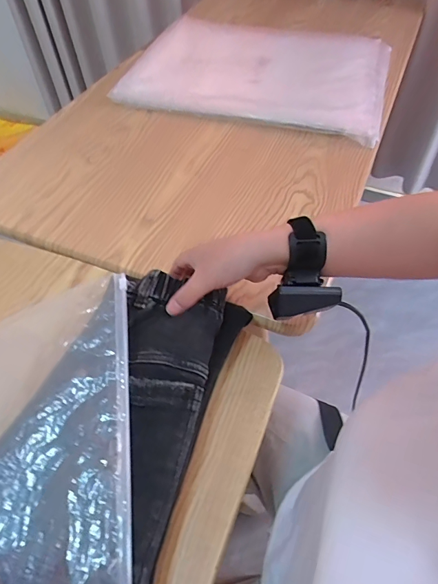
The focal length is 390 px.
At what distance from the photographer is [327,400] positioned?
128.0 centimetres

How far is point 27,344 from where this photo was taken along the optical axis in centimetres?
44.4

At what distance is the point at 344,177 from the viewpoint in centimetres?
65.9

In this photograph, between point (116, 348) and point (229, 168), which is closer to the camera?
point (116, 348)

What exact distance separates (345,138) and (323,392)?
843 millimetres

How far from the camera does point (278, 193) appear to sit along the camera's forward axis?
608 mm

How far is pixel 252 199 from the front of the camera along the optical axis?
59.3cm

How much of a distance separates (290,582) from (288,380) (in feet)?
3.120

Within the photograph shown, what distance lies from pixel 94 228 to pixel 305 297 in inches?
13.13

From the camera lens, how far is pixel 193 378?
0.369 m

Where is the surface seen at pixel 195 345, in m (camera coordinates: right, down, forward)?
(-0.023, 0.053, 0.385)

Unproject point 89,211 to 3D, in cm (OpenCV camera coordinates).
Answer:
(-19.5, -12.1, 58.8)

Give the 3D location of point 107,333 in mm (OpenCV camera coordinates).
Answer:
(-109, 41, 382)

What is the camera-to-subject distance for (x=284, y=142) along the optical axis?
0.685 meters

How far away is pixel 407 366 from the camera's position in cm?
129.3

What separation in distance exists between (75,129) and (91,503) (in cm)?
63.4

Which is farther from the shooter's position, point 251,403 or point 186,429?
point 251,403

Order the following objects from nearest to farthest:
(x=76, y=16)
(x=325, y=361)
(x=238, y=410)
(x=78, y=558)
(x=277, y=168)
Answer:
(x=78, y=558) → (x=238, y=410) → (x=277, y=168) → (x=325, y=361) → (x=76, y=16)

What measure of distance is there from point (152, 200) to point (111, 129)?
0.240 metres

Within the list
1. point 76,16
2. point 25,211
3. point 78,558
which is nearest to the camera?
point 78,558

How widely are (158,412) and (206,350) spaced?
77 mm

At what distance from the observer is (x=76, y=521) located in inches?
11.98

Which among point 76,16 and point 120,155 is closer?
point 120,155
